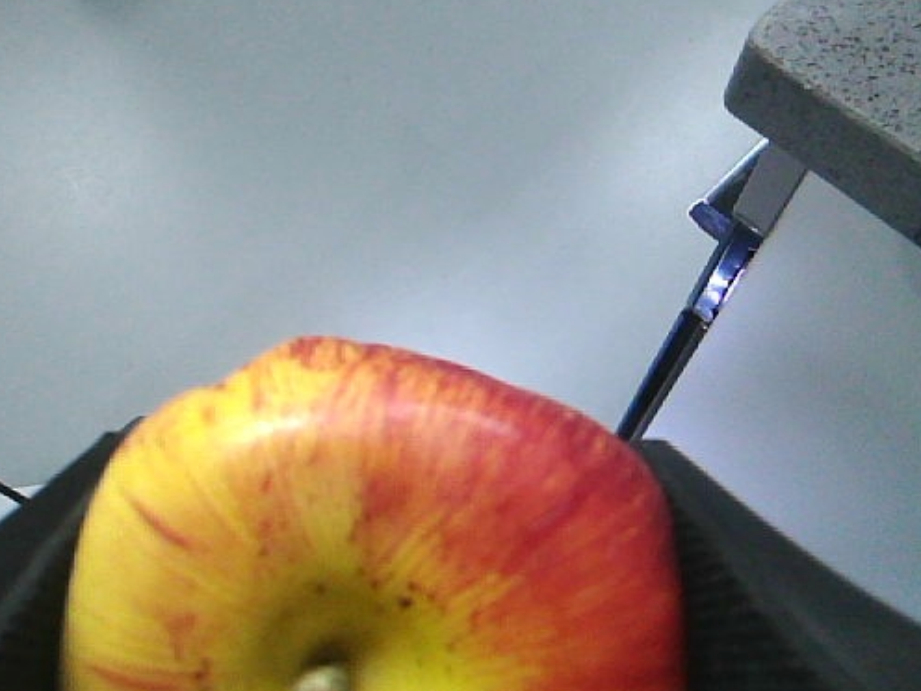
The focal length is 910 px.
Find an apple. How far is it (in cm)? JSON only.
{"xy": [357, 545], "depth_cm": 8.6}
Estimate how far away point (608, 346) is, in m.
1.21
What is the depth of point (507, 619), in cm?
8.5
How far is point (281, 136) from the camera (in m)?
1.38
